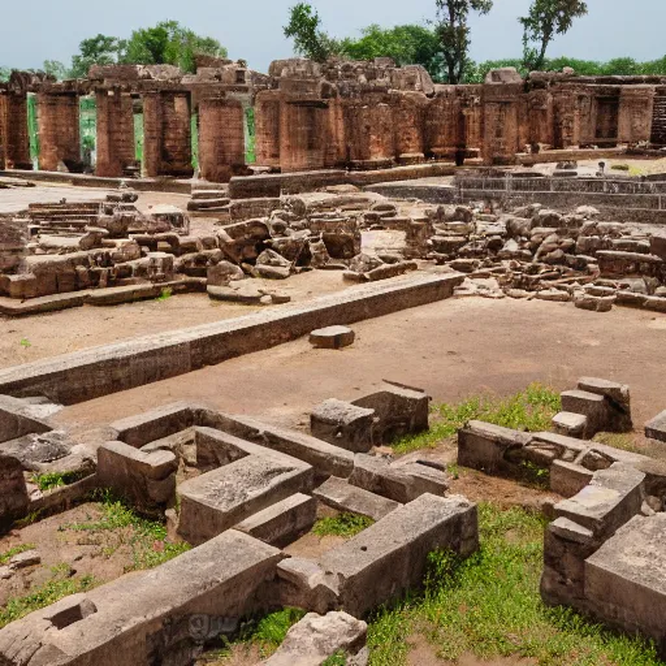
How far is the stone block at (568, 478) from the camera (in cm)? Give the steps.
Edge pixels: (549, 475), (592, 475)
Physical size: about 33.3 cm
Size in pixels = 592 - 549 = 43 px
Focal length: about 840 px
Depth = focal length * physical size / size in pixels = 840 * 33.3 / 43 = 650.5 cm
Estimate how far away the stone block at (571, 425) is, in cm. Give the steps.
Edge pixels: (551, 423), (587, 423)
Physical size: about 30.8 cm
Size in pixels = 587 - 551 = 36 px
Depth = focal length * physical size / size in pixels = 840 * 30.8 / 36 = 718.7 cm
